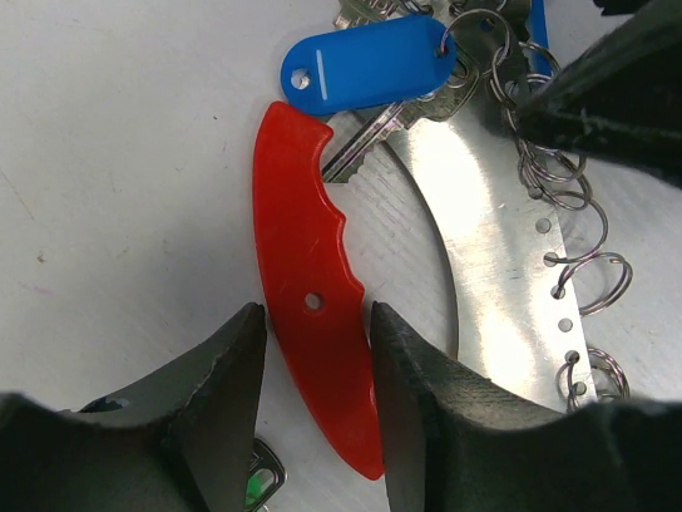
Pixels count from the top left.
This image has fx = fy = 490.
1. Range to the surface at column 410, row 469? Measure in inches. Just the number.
3
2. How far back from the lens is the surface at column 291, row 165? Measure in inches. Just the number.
6
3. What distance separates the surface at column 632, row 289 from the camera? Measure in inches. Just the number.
6
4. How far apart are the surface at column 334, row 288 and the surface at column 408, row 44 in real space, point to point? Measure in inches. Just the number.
3
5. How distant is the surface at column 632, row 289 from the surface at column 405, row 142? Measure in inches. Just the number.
3
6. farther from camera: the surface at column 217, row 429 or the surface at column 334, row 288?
surface at column 334, row 288
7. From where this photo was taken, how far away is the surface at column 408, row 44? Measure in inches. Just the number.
5
